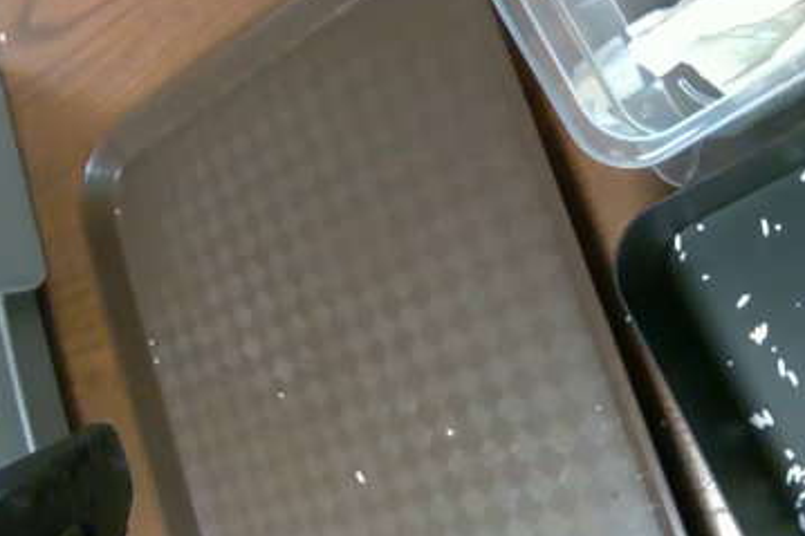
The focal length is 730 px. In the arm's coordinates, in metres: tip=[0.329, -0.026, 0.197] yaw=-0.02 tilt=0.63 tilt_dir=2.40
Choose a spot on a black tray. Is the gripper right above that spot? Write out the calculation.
Black tray: pixel (732, 342)
Where the gripper would land: (738, 307)
Offset right in the image ≈ -0.002 m
Offset up in the image ≈ -0.013 m
Image right, in the arm's axes = (cos(yaw), sin(yaw)) = (cos(-0.02), sin(-0.02)) = (1.000, -0.020)
Image up, in the arm's axes = (-sin(yaw), cos(yaw)) = (0.020, 1.000)
Move = offset right · image right + offset up · image up = -0.002 · (1.000, -0.020) + (-0.013) · (0.020, 1.000) = (-0.002, -0.013) m
Target = tip + move = (0.329, -0.026) + (-0.002, -0.013) = (0.327, -0.039) m
Length of the move = √((-0.002)² + (-0.013)²) = 0.013 m
Lined up (within 0.02 m)? 0.013 < 0.02, so yes
